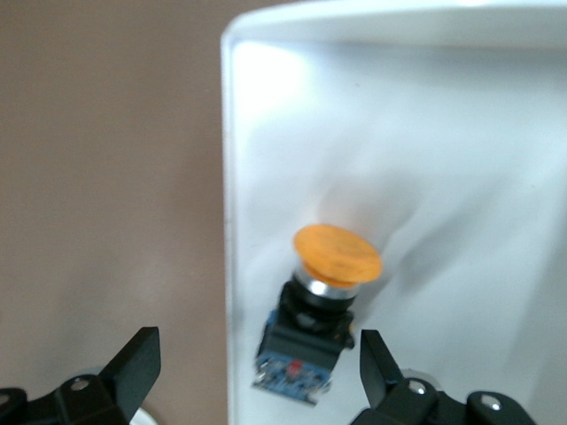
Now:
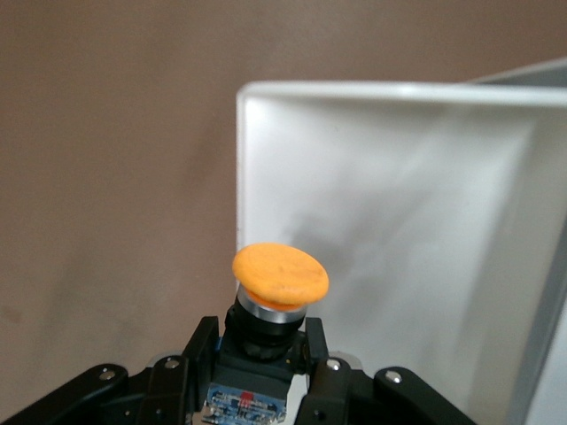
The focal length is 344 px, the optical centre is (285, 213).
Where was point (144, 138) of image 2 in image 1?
[128, 118]
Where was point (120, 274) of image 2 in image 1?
[107, 270]
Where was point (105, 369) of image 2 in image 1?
on the gripper
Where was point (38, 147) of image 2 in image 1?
[10, 130]
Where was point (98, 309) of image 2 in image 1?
[85, 309]
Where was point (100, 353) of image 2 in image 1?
[89, 356]
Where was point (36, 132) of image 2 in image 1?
[7, 113]
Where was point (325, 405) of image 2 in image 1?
on the gripper
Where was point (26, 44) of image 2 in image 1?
out of view
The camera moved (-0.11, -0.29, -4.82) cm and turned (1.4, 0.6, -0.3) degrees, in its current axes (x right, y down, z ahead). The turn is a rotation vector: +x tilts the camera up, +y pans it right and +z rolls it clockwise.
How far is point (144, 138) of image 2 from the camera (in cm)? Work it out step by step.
In image 1: (128, 118)
Lens distortion: small
Without the rotation = (128, 118) rotated by (-1.4, -0.6, 0.3) degrees = (125, 126)
Parallax in x = 125 − 144 = -19 px
Pixels from centre = 125 − 285 = -160 px
Depth = (focal length × move right − pixels from centre × move ahead) / parallax = (344 × (-0.11) − (-160) × (-4.82)) / (-19) = (-37.84 − 771.2) / (-19) = -809.04 / (-19) = 42.6 cm
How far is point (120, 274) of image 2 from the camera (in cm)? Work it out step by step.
In image 1: (107, 270)
Lens distortion: small
Without the rotation = (107, 270) rotated by (-1.4, -0.6, 0.3) degrees = (101, 278)
Parallax in x = 101 − 120 = -19 px
Pixels from centre = 101 − 285 = -184 px
Depth = (focal length × move right − pixels from centre × move ahead) / parallax = (344 × (-0.11) − (-184) × (-4.82)) / (-19) = (-37.84 − 886.88) / (-19) = -924.72 / (-19) = 48.7 cm
